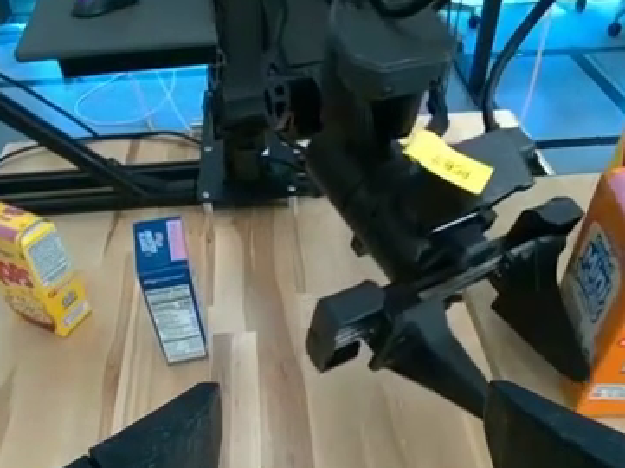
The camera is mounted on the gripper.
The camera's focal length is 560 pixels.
Question: Going by the picture, should the small blue box at column 163, row 269 be shifted left or right to make it more off-centre?
Answer: left

Question: Is the horizontal gap from the yellow box at column 12, row 236 to the right edge bigger than half the image width?
Answer: yes

